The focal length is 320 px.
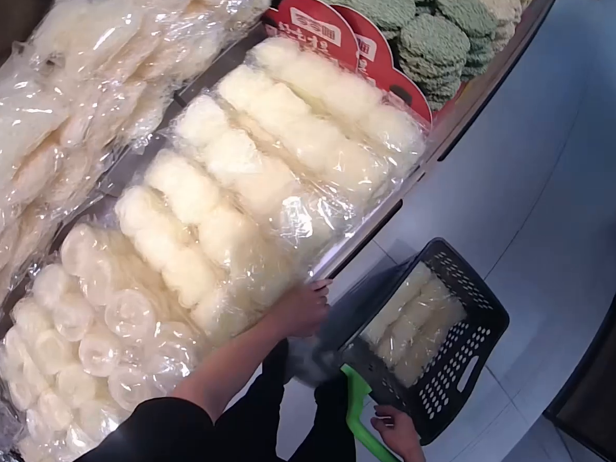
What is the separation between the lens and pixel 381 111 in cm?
54.3

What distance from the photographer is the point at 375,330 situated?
1065mm

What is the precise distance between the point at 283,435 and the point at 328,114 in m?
0.782

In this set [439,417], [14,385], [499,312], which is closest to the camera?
[14,385]

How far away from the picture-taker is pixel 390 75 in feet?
1.668

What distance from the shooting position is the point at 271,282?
54.1cm

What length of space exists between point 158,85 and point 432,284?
1067 millimetres

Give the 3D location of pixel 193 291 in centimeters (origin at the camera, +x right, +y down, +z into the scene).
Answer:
(-20.6, 10.9, 54.8)

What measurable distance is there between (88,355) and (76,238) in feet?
0.753

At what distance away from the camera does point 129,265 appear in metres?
0.538

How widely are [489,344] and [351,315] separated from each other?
25.24 inches

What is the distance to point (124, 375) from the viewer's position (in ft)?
1.478

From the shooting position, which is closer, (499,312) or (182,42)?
(182,42)

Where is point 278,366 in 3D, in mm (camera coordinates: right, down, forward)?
(-114, 591, 1312)

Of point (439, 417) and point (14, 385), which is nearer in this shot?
point (14, 385)

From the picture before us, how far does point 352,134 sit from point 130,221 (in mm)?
457

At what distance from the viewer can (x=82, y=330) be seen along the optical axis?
45.9 centimetres

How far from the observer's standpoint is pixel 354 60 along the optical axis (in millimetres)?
529

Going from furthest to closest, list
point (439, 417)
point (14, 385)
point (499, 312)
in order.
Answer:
point (499, 312) > point (439, 417) > point (14, 385)

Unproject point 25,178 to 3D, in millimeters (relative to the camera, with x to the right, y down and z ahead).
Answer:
(-437, -99, 358)

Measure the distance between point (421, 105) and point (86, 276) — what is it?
66.2cm

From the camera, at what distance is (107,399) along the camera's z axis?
1.421ft
